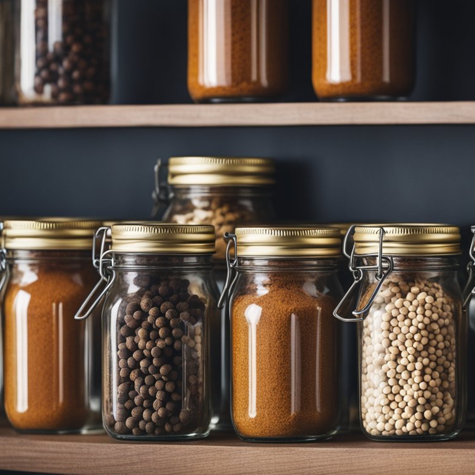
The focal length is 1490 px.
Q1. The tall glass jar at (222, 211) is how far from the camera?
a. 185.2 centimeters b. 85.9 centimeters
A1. b

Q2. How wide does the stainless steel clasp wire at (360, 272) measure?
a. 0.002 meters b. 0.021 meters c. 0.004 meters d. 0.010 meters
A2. b

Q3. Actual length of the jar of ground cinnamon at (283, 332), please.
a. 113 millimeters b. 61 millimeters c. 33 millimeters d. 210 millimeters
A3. a

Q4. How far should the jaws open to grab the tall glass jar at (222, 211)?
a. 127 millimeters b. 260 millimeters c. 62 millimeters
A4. c

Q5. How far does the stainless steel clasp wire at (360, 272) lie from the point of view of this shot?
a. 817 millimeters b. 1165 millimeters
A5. a

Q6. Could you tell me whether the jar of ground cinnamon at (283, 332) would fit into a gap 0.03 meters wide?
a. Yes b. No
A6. b

